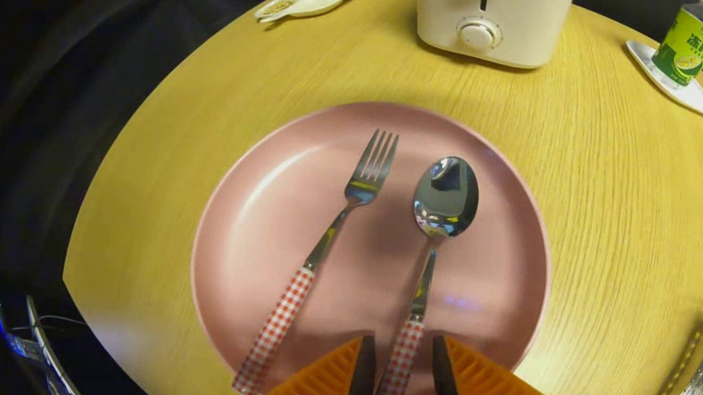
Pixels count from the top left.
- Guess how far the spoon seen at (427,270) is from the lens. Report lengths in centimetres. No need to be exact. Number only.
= 15
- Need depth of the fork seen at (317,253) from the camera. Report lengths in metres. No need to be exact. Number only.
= 0.16
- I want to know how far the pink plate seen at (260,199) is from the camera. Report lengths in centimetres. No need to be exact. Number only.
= 19
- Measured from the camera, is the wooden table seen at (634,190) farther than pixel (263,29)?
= No.
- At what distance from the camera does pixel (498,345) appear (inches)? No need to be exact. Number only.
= 5
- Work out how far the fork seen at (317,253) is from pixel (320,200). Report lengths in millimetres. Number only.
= 42
